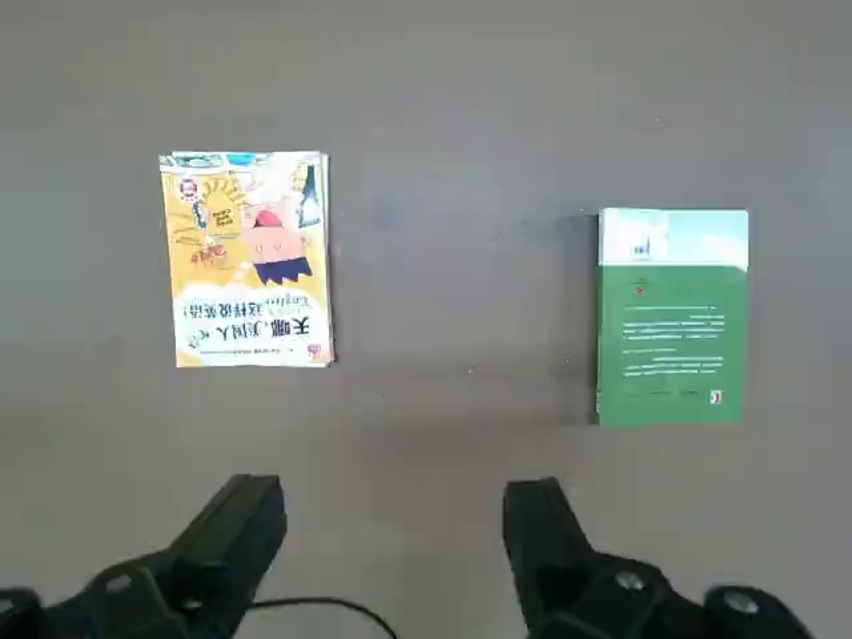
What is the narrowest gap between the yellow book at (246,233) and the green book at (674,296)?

11.6 in

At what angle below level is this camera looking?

84°

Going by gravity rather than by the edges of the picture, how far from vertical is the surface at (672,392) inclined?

85°

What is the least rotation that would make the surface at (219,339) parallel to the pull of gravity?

88°

